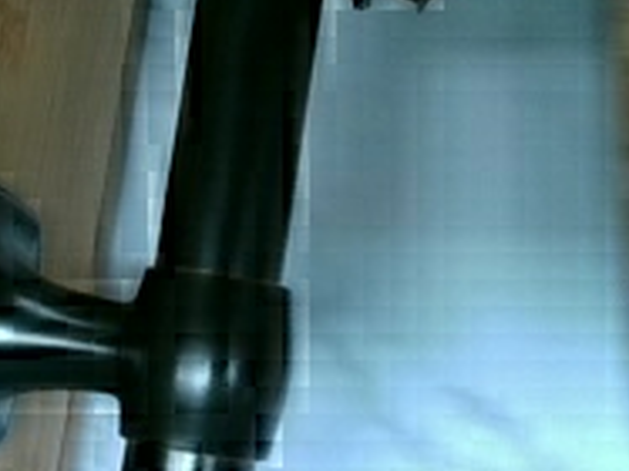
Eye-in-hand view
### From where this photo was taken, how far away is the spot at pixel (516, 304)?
Approximately 24.5 centimeters.

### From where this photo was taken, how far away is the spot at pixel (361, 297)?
Approximately 25.2 centimeters.

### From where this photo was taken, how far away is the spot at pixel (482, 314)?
Approximately 24.7 centimeters.

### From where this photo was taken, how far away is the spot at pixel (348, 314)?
Approximately 25.2 centimeters.

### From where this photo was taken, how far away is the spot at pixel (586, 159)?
Approximately 24.6 centimeters.

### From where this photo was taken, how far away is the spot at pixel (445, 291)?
Approximately 24.9 centimeters.

